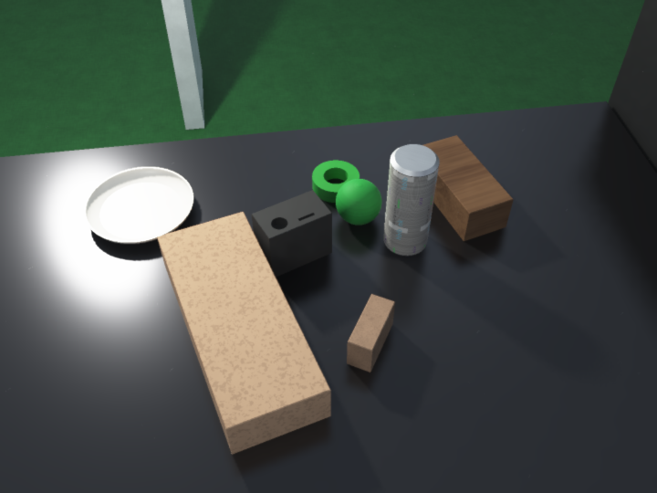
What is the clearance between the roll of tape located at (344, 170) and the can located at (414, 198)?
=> about 73 mm
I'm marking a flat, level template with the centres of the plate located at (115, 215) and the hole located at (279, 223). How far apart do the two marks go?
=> about 203 mm
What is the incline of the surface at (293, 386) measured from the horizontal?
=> about 0°
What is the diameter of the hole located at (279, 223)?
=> about 19 mm
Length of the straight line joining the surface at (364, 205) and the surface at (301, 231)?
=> about 93 mm
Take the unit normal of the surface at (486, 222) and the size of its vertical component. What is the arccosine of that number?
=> about 90°
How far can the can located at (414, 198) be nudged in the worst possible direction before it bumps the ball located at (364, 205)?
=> about 15 mm
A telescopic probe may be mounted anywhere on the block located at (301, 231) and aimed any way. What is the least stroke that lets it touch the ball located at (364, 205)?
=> about 30 mm
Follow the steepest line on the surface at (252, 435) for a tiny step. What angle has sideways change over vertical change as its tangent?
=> about 0°
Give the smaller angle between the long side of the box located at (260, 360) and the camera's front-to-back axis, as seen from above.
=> about 23°
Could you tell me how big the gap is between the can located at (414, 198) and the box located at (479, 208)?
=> about 39 mm
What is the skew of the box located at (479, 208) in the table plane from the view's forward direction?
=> about 23°
